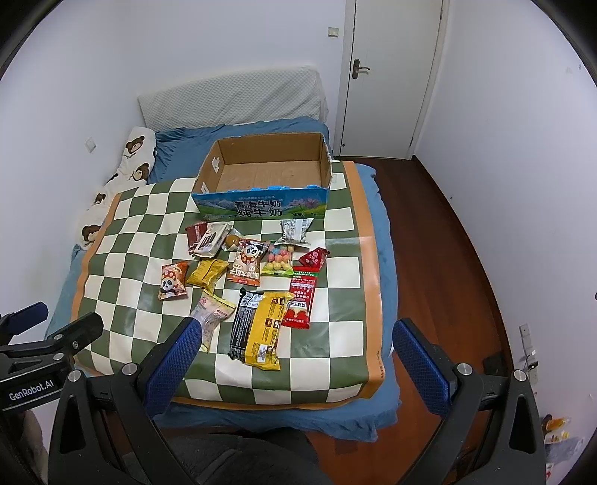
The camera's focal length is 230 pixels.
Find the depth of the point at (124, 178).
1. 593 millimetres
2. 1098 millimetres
2

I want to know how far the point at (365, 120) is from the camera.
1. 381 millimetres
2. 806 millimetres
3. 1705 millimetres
3

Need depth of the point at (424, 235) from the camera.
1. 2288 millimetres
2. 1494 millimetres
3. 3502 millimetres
2

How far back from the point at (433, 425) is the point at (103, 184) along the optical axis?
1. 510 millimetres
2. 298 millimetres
2

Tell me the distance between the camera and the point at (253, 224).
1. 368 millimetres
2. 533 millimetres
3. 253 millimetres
2

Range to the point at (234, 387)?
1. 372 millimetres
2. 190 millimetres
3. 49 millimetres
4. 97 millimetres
1

